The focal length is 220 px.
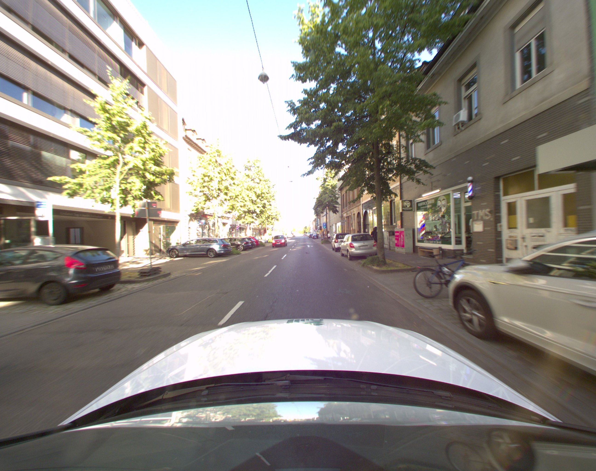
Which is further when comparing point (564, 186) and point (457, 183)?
point (457, 183)

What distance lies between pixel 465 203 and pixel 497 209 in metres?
2.01

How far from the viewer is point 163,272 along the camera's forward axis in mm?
9572

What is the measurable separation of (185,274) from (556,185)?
12908 millimetres

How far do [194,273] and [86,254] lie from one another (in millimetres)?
4047

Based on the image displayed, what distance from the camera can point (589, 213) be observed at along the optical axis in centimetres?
514

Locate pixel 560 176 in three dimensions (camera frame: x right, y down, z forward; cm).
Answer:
(684, -150, 590)

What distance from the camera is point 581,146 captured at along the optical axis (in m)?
4.13

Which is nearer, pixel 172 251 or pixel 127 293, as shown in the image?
pixel 127 293

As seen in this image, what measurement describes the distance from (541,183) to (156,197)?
14.9 metres

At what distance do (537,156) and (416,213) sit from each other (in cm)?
828

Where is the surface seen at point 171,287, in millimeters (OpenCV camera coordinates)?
(-4187, 1690, 7142)

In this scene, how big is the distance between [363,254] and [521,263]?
32.8 ft

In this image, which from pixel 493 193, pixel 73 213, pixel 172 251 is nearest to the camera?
pixel 493 193

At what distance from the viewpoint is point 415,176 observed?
13.1 metres

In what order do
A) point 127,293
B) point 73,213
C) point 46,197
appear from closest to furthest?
point 127,293 < point 46,197 < point 73,213

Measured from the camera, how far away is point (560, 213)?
5982 millimetres

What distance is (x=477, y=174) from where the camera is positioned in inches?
331

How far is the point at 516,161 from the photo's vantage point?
6865 mm

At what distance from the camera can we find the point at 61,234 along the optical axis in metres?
18.1

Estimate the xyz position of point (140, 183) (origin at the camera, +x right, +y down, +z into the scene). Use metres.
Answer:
(-6.31, -1.96, 8.69)

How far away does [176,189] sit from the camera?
2202 centimetres

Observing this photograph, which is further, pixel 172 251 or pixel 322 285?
pixel 172 251
